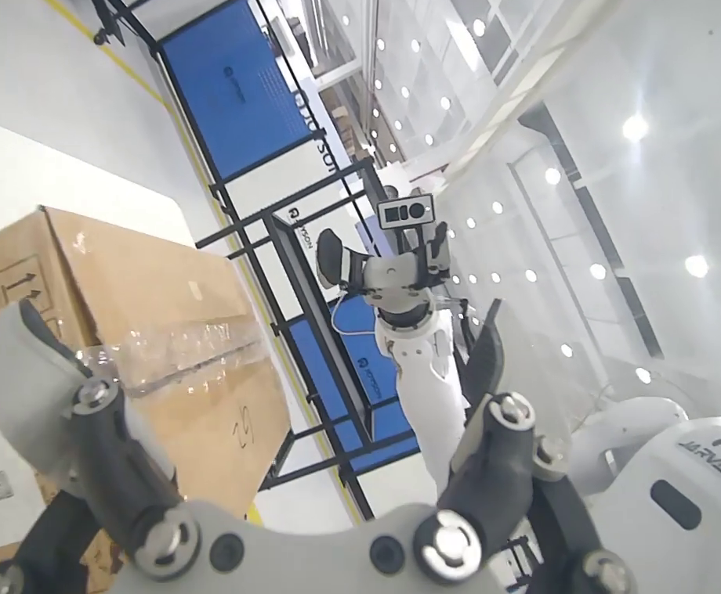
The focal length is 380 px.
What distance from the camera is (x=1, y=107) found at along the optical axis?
1153 mm

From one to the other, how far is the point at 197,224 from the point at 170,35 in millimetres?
2158

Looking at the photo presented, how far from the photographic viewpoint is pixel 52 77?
1538mm

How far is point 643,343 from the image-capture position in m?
4.836

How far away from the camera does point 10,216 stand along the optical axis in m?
0.333

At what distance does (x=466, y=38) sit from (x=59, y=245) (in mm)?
5614

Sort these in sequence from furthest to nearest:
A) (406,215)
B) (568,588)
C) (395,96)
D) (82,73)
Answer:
(395,96)
(82,73)
(406,215)
(568,588)

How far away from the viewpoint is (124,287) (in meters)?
0.233

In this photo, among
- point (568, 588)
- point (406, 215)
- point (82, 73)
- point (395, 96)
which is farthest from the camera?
point (395, 96)

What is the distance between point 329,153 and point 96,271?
11.078 feet

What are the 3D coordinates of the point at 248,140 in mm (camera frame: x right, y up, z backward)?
(-1023, 1440, -3296)

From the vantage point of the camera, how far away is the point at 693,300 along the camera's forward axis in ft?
13.633

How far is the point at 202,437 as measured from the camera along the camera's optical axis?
263 millimetres

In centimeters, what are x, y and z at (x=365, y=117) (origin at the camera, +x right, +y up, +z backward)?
(8.7, 285.1, -589.8)

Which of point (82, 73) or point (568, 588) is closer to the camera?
point (568, 588)

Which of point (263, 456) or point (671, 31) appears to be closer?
point (263, 456)

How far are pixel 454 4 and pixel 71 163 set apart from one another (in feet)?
17.818

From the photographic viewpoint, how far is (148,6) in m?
2.861

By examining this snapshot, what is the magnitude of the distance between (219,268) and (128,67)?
310.8 centimetres

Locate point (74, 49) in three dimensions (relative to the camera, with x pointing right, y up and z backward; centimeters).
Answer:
(-161.6, 141.8, -183.1)

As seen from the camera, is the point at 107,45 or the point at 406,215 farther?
the point at 107,45

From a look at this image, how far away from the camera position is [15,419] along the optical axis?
0.066 m

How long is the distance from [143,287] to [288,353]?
3306mm
